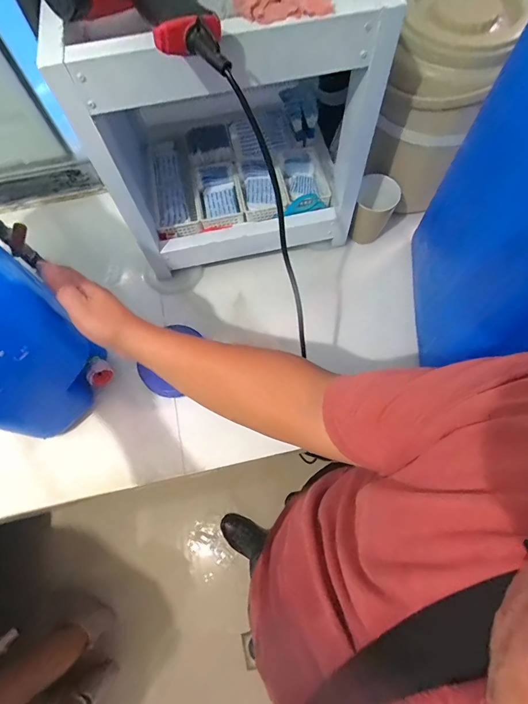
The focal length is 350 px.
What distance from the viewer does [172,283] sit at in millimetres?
658

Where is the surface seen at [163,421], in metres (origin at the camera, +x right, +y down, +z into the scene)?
(-0.165, 0.115, 0.584)

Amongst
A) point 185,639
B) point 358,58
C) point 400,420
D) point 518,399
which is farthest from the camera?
point 185,639

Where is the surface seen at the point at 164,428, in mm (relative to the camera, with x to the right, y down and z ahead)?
(-163, 126, 580)

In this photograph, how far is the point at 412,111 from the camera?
1.692ft

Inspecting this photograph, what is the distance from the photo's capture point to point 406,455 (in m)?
0.271

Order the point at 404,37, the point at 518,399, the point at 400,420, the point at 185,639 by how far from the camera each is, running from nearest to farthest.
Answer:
the point at 518,399 < the point at 400,420 < the point at 404,37 < the point at 185,639

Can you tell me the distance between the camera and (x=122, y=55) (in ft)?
1.171

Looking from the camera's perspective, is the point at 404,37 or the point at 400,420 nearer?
the point at 400,420

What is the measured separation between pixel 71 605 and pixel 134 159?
135.5 cm

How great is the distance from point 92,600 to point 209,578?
39.9 cm

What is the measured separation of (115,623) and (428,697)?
141.5cm

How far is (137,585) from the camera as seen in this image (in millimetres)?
1285

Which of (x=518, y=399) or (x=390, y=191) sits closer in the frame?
(x=518, y=399)

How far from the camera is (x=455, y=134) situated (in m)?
0.511

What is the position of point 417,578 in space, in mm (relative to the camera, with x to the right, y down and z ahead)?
(95, 140, 219)

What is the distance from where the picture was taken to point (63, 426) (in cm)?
55.1

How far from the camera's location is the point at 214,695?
1.135 meters

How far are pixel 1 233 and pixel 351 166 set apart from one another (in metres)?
0.566

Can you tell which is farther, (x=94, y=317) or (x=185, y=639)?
(x=185, y=639)

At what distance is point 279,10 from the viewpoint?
339 mm

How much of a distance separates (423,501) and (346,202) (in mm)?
481

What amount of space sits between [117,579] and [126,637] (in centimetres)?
17.9
